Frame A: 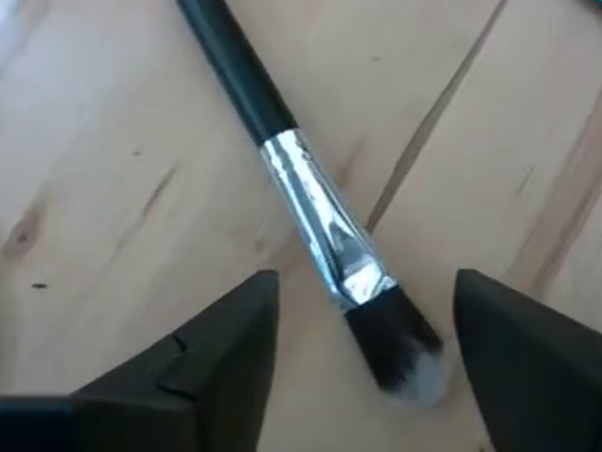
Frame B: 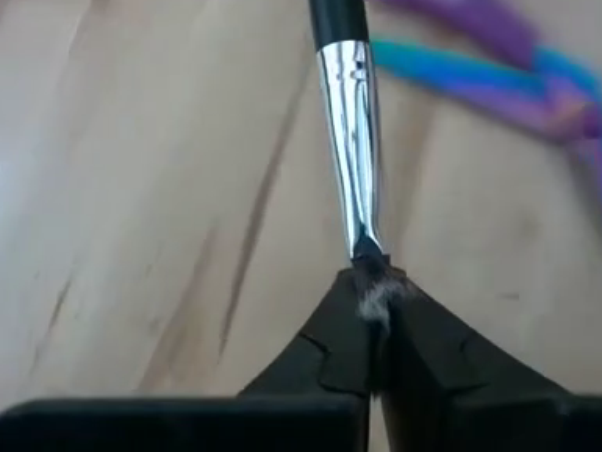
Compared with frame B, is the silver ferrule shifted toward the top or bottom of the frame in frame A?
bottom
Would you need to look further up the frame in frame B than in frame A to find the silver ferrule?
yes
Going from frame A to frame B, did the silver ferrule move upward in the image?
yes
